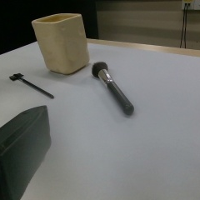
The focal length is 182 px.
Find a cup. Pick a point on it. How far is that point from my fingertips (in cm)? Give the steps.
Where the fingertips would meet: at (133, 110), depth ≈ 11.2 cm
Cup: at (62, 41), depth ≈ 34.7 cm
Ahead = object depth - fingertip depth = 34.7 - 11.2 = 23.5 cm
Right of the fingertips ≈ -11.9 cm
Down from the fingertips ≈ -11.9 cm
Total distance = sqrt(ahead^2 + right^2 + down^2) = sqrt(23.5^2 + (-11.9)^2 + (-11.9)^2) = 28.9 cm
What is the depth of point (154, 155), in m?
0.200
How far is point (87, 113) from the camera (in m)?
0.273
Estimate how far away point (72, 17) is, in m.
0.349
